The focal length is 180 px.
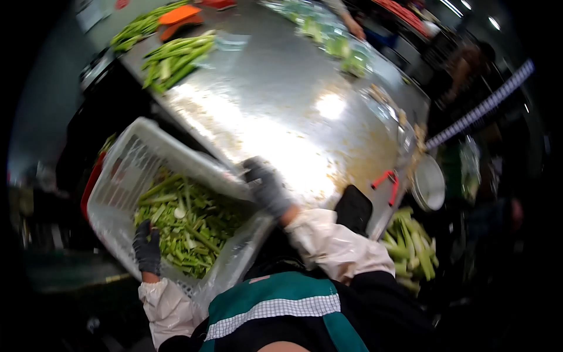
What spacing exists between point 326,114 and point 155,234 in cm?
66.2

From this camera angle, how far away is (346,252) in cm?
30.2

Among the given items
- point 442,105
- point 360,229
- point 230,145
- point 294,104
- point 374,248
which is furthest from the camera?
point 442,105

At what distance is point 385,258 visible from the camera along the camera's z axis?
0.276 metres

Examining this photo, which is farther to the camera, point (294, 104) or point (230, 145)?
point (294, 104)

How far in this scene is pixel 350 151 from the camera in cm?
60.5

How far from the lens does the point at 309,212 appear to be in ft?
1.084

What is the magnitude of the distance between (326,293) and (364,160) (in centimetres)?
49.7

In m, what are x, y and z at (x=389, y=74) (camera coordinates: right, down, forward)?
(0.602, -0.572, 0.749)

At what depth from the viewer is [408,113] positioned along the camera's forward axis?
718 mm

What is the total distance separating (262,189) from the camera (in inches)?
12.48

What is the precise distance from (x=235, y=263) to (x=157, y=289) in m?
0.206

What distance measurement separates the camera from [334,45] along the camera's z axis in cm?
69.2

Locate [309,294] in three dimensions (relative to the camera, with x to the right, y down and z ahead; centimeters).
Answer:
(4.2, 17.5, 22.6)

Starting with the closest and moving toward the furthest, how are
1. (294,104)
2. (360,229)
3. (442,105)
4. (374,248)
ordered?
(374,248), (360,229), (294,104), (442,105)

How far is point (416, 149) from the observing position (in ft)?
1.993

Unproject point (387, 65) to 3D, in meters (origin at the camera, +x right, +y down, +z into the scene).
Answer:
(0.609, -0.643, 0.755)

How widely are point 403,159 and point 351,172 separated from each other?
25.8cm

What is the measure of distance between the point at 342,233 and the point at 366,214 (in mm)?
240

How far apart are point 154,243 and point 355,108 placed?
80.4 cm

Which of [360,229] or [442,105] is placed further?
[442,105]

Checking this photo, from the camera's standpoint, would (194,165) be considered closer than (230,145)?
Yes

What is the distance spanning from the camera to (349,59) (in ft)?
2.311
